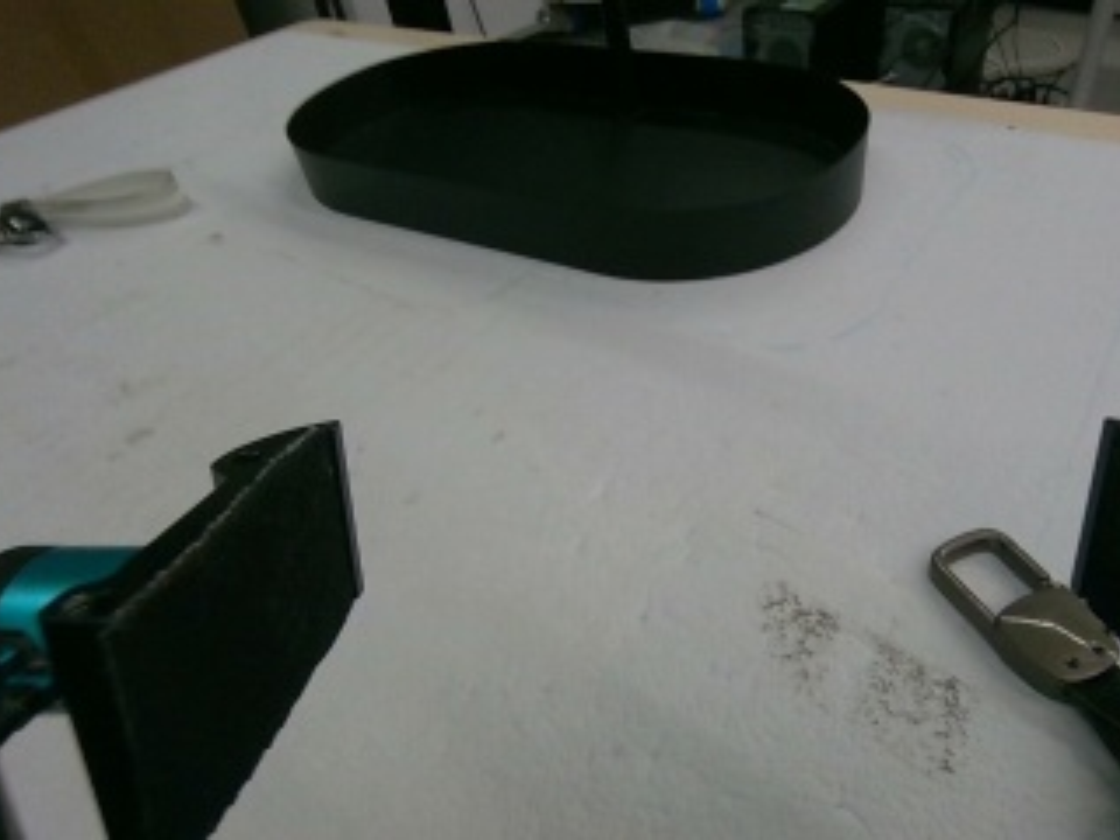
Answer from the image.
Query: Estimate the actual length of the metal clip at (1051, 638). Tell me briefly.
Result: It's about 4.1 centimeters long.
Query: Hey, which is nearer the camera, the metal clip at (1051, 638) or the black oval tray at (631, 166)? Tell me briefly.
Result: the metal clip
